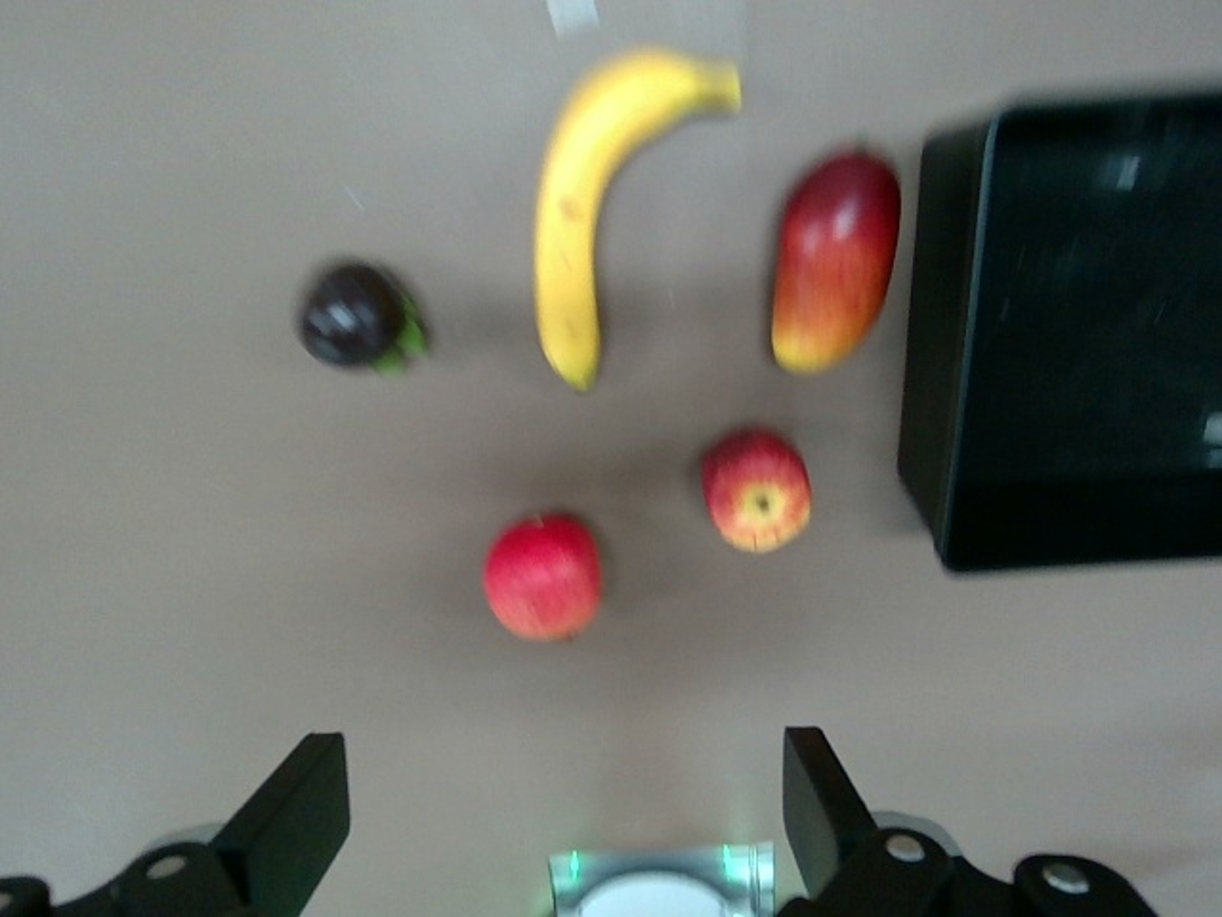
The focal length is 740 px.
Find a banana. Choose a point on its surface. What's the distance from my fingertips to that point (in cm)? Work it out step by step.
Where the fingertips would meet: pixel (570, 746), depth ≈ 16.4 cm
Banana: pixel (583, 191), depth ≈ 38.9 cm
Forward = object depth - fingertip depth = 38.9 - 16.4 = 22.5 cm
Right of the fingertips ≈ -0.7 cm
Down from the fingertips ≈ -20.7 cm
Distance = √(forward² + right² + down²) = √(22.5² + (-0.7)² + (-20.7)²) = 30.6 cm
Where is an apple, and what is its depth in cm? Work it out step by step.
Location: (757, 488)
Edges: (733, 434), (781, 545)
Span in pixels = √((781 - 733)² + (545 - 434)²) = 121 px
Real span ≈ 7.3 cm
Distance = focal length · real span / span in pixels = 740 · 7.3 / 121 = 44.6 cm
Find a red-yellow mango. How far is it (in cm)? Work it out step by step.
Location: (833, 260)
Edges: (823, 369), (847, 150)
Span in pixels = √((847 - 823)² + (369 - 150)²) = 220 px
Real span ≈ 11.6 cm
Distance = focal length · real span / span in pixels = 740 · 11.6 / 220 = 39.0 cm
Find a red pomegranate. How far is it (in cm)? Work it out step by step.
Location: (545, 574)
Edges: (543, 516), (543, 639)
Span in pixels = 639 - 516 = 123 px
Real span ≈ 7.7 cm
Distance = focal length · real span / span in pixels = 740 · 7.7 / 123 = 46.3 cm
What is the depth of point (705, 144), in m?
0.411
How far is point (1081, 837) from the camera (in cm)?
63.4
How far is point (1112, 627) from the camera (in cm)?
54.5
